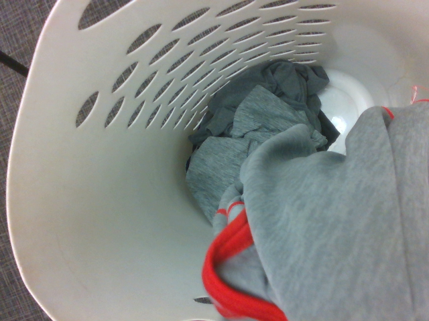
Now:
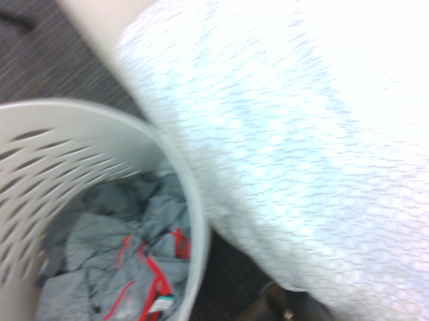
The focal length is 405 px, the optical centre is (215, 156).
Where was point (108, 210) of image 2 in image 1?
[281, 91]
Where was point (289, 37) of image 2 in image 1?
out of view
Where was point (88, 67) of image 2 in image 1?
out of view
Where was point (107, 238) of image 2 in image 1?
[275, 117]
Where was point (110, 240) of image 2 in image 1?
[277, 120]
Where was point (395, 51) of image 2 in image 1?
out of view
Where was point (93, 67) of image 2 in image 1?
out of view
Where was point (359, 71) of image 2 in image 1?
out of view
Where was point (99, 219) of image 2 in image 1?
[272, 95]
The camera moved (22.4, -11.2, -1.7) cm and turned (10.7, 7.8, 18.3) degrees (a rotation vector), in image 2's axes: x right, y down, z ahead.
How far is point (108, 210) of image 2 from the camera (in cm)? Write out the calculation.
In image 1: (281, 91)
Lens distortion: small
Without the rotation = (281, 91) rotated by (-10.7, -7.8, -18.3) degrees = (214, 158)
Shift in x = 214 − 108 = 106 px
Pixels from centre = 214 − 215 = -1 px
Depth = (focal length × move right − pixels from centre × move ahead) ÷ shift = (405 × 22.4 − (-1) × (-1.7)) ÷ 106 = (9072 − 1.7) ÷ 106 = 9070.3 ÷ 106 = 85.6 cm
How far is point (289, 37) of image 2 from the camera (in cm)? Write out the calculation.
In image 1: out of view, so can't triangulate
Depth by eye ≈ 53.1 cm
